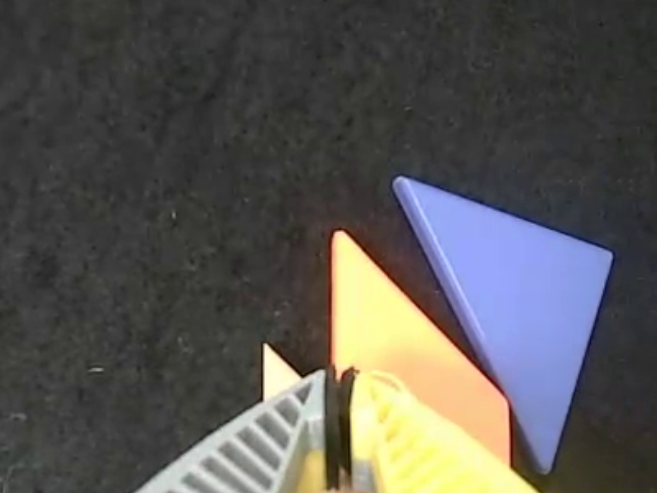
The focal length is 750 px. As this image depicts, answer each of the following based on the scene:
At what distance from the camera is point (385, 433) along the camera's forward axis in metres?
0.114

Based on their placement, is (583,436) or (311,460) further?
(583,436)

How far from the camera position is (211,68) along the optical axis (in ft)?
0.524

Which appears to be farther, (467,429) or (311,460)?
(467,429)

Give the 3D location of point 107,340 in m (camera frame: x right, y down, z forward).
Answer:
(-0.043, 0.019, 0.149)

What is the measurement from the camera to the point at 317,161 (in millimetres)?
158

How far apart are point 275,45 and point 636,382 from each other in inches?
4.14

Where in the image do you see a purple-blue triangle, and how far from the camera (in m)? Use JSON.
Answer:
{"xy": [521, 293], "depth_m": 0.148}

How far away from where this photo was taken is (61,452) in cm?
14.5

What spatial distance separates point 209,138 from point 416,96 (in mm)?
45

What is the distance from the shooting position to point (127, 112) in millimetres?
157

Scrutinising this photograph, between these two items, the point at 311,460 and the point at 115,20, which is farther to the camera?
the point at 115,20

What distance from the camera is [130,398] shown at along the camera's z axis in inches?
5.82

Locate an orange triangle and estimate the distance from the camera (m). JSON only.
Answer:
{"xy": [398, 350], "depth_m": 0.145}

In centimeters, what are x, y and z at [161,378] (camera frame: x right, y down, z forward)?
(-3.3, 2.6, 14.9)

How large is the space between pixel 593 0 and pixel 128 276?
0.388ft

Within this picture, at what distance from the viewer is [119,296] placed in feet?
0.495

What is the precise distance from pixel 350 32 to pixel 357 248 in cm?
4.9

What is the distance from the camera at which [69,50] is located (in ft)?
0.519
